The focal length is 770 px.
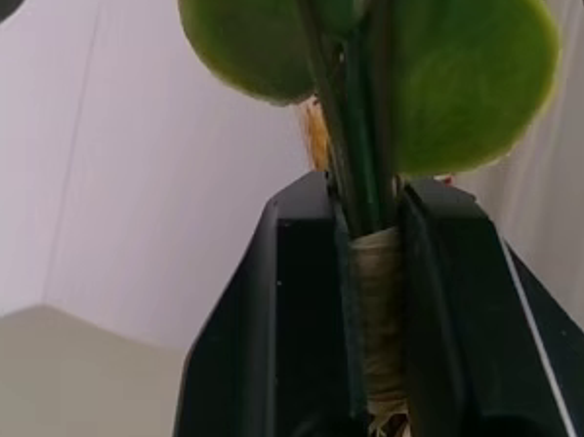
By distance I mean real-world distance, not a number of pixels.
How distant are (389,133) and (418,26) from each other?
0.041 ft

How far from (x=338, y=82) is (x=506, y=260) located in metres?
0.027

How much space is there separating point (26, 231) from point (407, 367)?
88.4 cm

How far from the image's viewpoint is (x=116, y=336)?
90.4 centimetres

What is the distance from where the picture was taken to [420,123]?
87 mm

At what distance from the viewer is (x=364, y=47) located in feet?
0.282

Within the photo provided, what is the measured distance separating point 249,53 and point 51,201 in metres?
0.895

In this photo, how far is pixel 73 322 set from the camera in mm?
925

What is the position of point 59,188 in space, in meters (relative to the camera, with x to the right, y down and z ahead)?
(-0.285, -0.038, 0.942)

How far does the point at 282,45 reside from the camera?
0.087 meters

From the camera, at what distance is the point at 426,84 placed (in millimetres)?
85

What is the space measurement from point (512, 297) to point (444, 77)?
27 mm

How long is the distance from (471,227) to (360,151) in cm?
1.5

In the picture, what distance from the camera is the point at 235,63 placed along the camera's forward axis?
0.293ft

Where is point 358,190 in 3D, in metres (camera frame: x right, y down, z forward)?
(0.008, -0.003, 0.088)

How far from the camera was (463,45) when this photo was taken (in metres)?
0.084

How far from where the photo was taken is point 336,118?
88 millimetres

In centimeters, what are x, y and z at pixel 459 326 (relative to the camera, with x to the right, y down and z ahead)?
(1.5, 0.9, 6.8)
